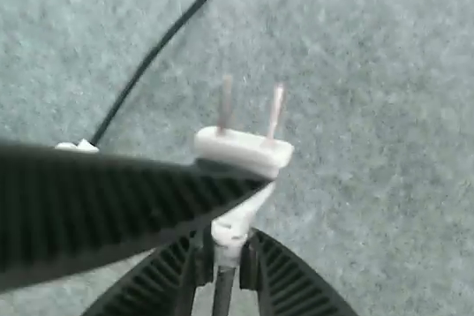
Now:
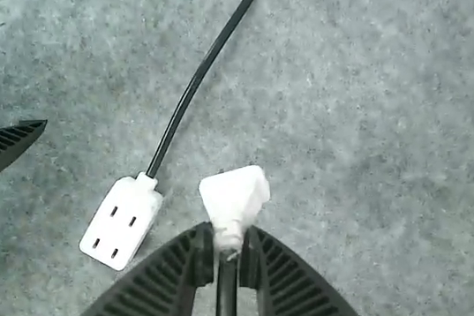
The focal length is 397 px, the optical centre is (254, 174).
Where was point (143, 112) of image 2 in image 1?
[93, 86]
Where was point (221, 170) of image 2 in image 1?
[161, 148]
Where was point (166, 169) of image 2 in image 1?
[108, 141]
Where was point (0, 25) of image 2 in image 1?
out of view
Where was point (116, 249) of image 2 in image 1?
hidden
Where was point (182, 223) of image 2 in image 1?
hidden
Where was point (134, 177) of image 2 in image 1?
[76, 144]
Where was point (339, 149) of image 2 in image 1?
hidden
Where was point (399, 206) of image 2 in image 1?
[311, 196]
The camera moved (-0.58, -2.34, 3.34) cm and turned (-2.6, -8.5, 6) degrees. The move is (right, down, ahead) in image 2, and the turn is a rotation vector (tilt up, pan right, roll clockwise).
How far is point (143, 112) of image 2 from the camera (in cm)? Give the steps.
In image 1: (93, 86)
Lens distortion: small
With the camera's turn undone = (93, 86) rotated by (2.6, 8.5, -6) degrees = (148, 85)
Disparity in y = 85 − 112 = -27 px
Pixels from centre = 85 − 174 = -89 px
Depth = (focal length × move down − pixels from centre × move ahead) / disparity = (397 × (-2.34) − (-89) × 3.34) / (-27) = (-928.98 − (-297.26)) / (-27) = -631.72 / (-27) = 23.4 cm
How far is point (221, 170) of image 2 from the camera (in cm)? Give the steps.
In image 1: (161, 148)
Lens distortion: small
With the camera's turn undone = (161, 148) rotated by (2.6, 8.5, -6) degrees = (218, 137)
Disparity in y = 137 − 170 = -33 px
Pixels from centre = 137 − 174 = -37 px
Depth = (focal length × move down − pixels from centre × move ahead) / disparity = (397 × (-2.34) − (-37) × 3.34) / (-33) = (-928.98 − (-123.58)) / (-33) = -805.4 / (-33) = 24.4 cm
